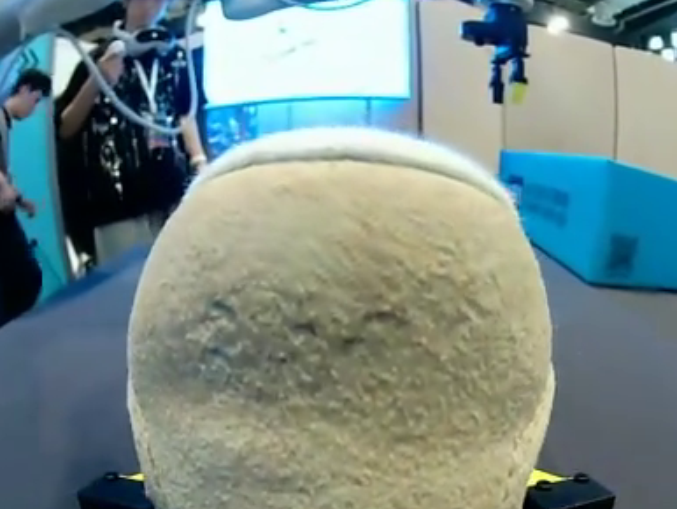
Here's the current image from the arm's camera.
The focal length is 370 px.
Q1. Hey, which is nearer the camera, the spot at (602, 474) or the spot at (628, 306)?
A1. The spot at (602, 474)

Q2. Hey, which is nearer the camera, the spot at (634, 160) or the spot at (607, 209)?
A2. The spot at (607, 209)

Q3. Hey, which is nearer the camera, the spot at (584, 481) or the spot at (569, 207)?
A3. The spot at (584, 481)

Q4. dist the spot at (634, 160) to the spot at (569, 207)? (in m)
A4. ~2.305 m

